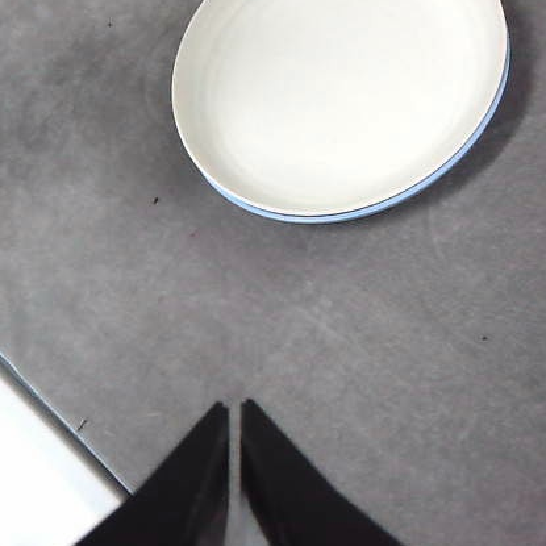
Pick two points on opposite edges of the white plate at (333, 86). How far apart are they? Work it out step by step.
True size ≈ 20.3 cm
Edges: (173, 93), (500, 93)
Size in the image = 500 − 173 = 327 px
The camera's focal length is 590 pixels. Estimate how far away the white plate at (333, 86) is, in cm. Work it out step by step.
Distance from the camera = focal length × true size / size in the image = 590 × 20.3 / 327 = 36.6 cm
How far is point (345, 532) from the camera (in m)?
0.075
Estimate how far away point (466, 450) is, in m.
0.293
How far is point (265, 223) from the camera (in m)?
0.381
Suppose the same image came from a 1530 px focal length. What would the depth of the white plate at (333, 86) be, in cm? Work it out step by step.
Distance from the camera = focal length × true size / size in the image = 1530 × 20.3 / 327 = 95.0 cm
